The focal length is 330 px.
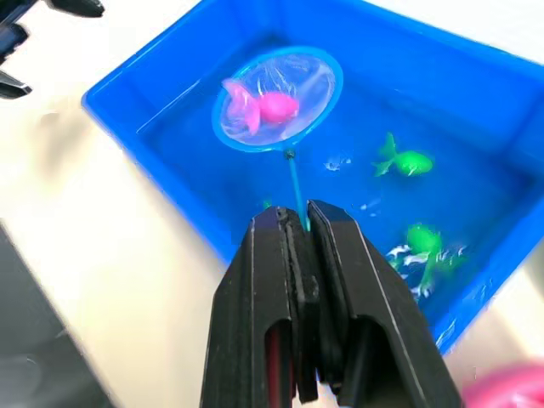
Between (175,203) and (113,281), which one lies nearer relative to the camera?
(175,203)

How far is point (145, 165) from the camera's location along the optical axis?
21.6cm

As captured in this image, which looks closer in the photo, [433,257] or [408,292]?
[408,292]

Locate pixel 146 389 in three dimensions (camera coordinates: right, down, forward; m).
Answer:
(-0.087, 0.131, 0.230)

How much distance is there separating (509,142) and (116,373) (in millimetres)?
310

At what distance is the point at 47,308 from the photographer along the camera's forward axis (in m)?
0.293

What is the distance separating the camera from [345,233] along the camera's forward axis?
7.1 centimetres

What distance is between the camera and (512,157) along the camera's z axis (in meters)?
0.206

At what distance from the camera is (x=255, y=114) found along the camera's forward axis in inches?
7.61

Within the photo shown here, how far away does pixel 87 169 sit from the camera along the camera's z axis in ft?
1.137

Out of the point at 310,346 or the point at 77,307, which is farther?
the point at 77,307

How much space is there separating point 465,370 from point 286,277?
0.562 feet

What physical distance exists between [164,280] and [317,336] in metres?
0.218

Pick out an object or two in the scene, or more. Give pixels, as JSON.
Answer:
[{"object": "net", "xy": [278, 99]}]

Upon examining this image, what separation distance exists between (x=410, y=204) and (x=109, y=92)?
0.245 metres

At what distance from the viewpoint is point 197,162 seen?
0.284 meters

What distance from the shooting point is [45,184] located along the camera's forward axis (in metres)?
0.355

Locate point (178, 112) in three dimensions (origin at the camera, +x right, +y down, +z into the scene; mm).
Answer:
(-87, -83, 312)
